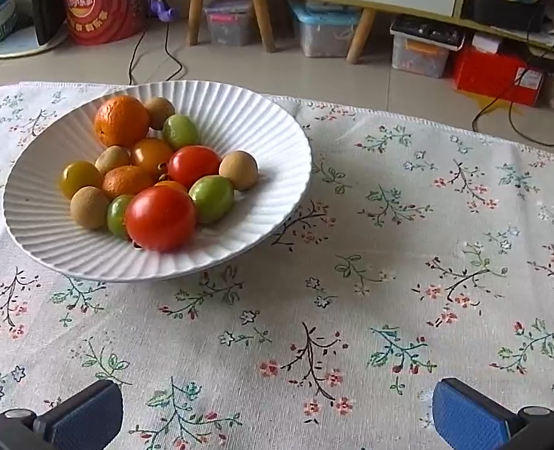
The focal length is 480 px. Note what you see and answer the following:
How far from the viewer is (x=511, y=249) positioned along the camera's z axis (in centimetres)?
32.0

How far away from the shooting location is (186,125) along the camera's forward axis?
33.8 centimetres

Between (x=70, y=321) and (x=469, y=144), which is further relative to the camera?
(x=469, y=144)

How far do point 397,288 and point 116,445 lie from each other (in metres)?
0.188

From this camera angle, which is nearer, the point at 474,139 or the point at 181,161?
the point at 181,161

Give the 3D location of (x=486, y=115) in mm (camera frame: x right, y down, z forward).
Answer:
(507, -275, 1076)

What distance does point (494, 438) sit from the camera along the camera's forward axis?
0.292ft

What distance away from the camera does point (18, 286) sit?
28.5 centimetres

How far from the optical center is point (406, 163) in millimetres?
382

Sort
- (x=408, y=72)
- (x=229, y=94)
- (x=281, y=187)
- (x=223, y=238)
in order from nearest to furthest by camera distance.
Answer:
(x=223, y=238)
(x=281, y=187)
(x=229, y=94)
(x=408, y=72)

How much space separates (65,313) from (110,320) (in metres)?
0.031

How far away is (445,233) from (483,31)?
3.084ft

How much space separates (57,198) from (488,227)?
0.310 meters

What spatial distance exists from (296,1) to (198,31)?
278 mm

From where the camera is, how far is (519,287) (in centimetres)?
29.4

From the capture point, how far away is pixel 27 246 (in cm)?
25.3

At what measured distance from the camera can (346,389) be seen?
24.4 centimetres

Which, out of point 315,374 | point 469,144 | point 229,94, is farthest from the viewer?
point 469,144

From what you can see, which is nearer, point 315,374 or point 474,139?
point 315,374

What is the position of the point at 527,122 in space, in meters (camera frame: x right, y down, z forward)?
(0.625, -0.269, 1.074)

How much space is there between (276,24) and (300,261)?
1098 millimetres

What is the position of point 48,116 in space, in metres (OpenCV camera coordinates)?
(-0.224, -0.111, 0.429)

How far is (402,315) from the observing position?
0.276 metres
